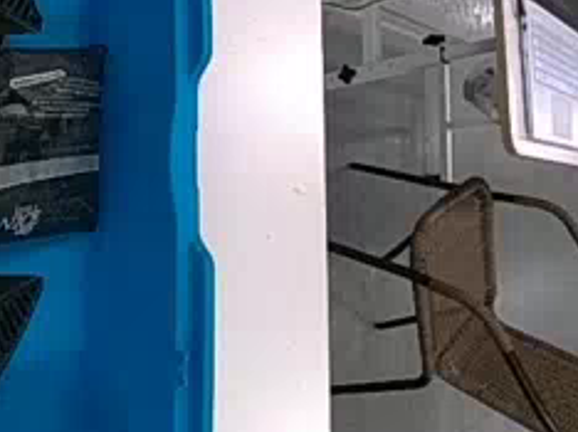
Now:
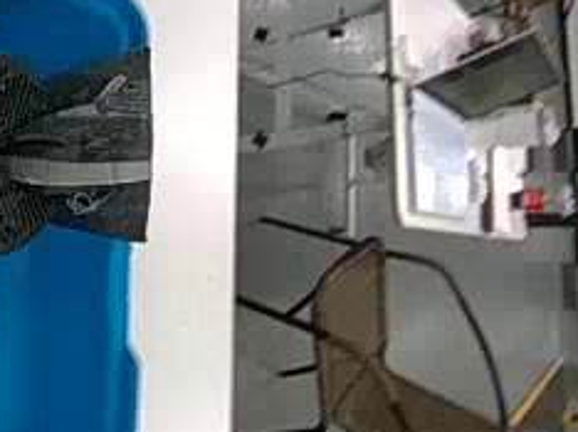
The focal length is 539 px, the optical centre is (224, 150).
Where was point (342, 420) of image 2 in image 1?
[446, 372]
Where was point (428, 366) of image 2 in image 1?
[538, 322]
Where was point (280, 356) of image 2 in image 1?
[376, 307]
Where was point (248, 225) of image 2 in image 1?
[336, 171]
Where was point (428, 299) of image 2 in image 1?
[537, 252]
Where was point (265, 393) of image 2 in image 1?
[361, 344]
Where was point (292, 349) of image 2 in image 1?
[390, 298]
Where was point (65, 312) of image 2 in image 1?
[125, 203]
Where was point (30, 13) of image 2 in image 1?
out of view
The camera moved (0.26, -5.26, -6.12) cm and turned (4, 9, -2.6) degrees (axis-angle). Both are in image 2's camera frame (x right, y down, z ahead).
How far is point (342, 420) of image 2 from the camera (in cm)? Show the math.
Same point in image 1: (446, 372)
Lens distortion: small
Without the rotation = (446, 372) rotated by (-4, -9, 2.6) degrees = (347, 413)
Shift in y = 413 - 420 = -7 px, too small to triangulate
Depth ≈ 132.1 cm
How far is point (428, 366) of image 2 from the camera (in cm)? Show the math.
Same point in image 1: (538, 322)
Lens distortion: small
Without the rotation = (538, 322) rotated by (-4, -9, 2.6) degrees = (431, 362)
Shift in y = 362 - 366 = -4 px, too small to triangulate
Depth ≈ 307.9 cm
